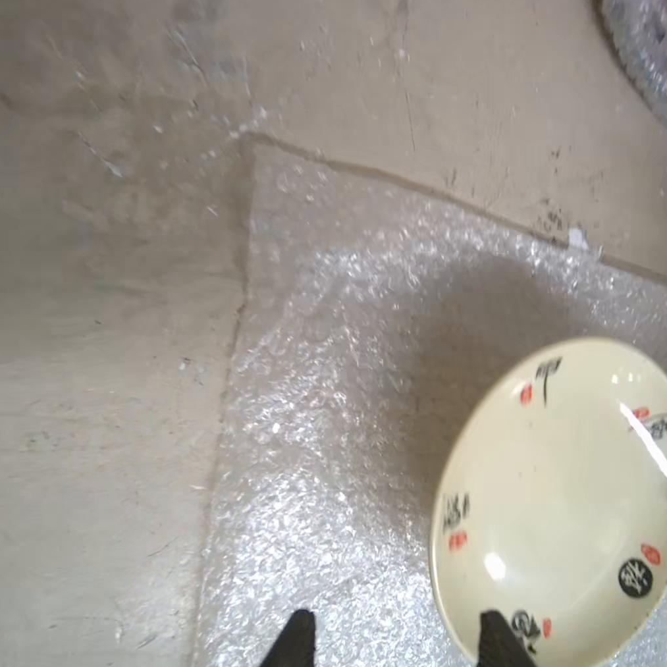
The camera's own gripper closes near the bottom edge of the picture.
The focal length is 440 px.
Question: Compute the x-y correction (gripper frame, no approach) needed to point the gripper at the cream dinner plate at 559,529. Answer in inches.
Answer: right by 3.3 in, down by 3.1 in

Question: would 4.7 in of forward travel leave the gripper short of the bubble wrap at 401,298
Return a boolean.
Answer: true

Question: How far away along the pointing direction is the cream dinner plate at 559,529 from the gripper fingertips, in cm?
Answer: ~11.3 cm

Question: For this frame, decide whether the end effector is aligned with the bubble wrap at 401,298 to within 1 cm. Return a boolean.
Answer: false

